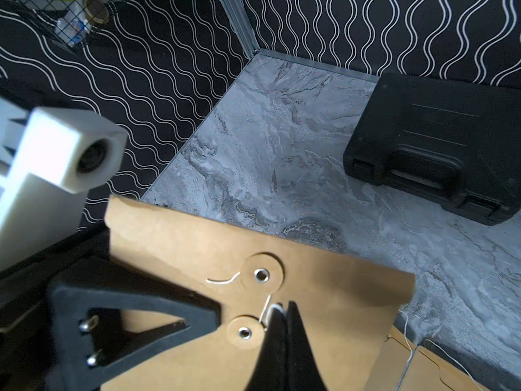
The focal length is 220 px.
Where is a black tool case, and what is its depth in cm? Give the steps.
Pixel: (443, 141)
Edges: (427, 199), (457, 81)
Apparent size = √((457 - 427)² + (199 - 81)²) = 122 px
Physical size ≈ 19.0 cm
Depth = focal length · physical size / apparent size = 220 · 19.0 / 122 = 34.3 cm
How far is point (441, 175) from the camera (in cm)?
32.5
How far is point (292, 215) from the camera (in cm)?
42.2
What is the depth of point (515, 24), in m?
0.32
